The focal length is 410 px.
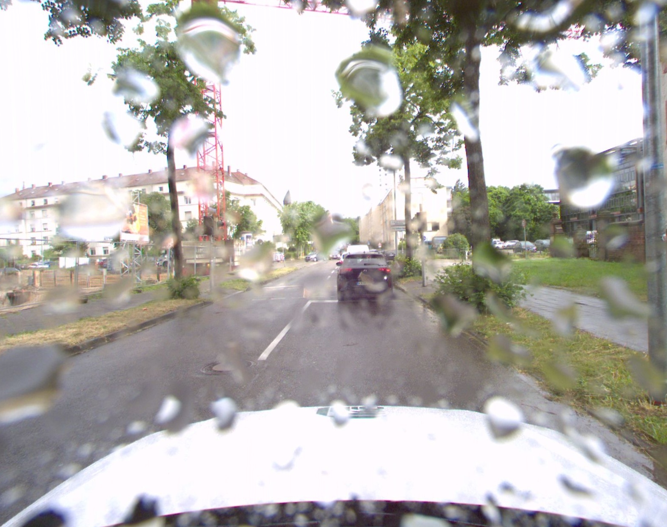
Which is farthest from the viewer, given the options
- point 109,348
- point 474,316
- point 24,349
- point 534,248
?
point 534,248

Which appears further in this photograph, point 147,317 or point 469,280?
point 147,317

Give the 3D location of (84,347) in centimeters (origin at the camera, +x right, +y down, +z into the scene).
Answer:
(-448, 148, 764)

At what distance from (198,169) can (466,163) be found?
115 ft

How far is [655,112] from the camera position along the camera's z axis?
368cm

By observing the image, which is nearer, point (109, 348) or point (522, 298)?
point (109, 348)

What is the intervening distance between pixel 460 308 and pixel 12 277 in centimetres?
6398

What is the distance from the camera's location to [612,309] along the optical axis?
826 centimetres

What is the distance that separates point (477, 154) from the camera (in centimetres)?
913

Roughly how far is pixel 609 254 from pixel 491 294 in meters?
19.4

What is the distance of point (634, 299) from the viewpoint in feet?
29.6

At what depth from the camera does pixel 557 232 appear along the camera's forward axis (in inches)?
1153

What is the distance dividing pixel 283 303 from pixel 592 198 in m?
83.3

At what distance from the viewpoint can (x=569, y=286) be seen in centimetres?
1211

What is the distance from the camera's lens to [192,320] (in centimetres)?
1363

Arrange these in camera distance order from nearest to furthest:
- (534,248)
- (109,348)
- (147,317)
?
(109,348) → (147,317) → (534,248)

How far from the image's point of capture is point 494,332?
6863 millimetres

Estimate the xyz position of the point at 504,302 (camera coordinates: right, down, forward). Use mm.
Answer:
(3607, 791, 8620)

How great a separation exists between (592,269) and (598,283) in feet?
17.9

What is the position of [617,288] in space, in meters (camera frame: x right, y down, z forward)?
(7.28, 0.62, 10.38)

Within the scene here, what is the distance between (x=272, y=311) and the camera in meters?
11.2

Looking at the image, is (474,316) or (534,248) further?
(534,248)

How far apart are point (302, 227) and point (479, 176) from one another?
6719 cm
